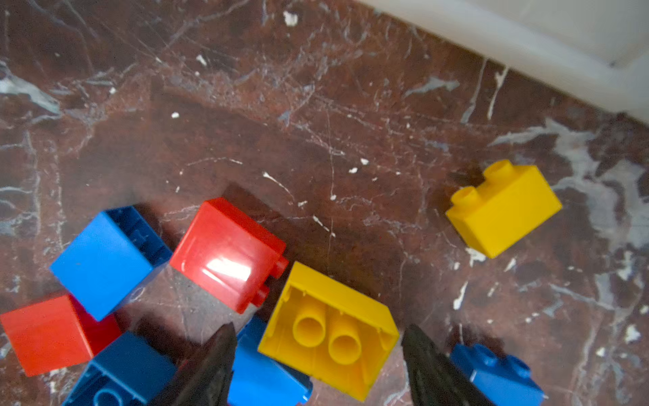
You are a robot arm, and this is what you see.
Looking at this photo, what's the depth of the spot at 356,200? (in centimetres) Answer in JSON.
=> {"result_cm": 10.6}
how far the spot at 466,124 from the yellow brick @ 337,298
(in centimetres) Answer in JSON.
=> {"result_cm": 8.9}
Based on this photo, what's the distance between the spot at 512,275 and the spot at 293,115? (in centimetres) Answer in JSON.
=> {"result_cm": 12.3}
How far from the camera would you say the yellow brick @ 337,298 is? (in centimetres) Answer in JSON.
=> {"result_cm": 9.2}
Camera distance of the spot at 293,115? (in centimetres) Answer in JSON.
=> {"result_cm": 10.2}
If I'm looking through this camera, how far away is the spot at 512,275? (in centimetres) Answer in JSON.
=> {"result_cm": 10.7}
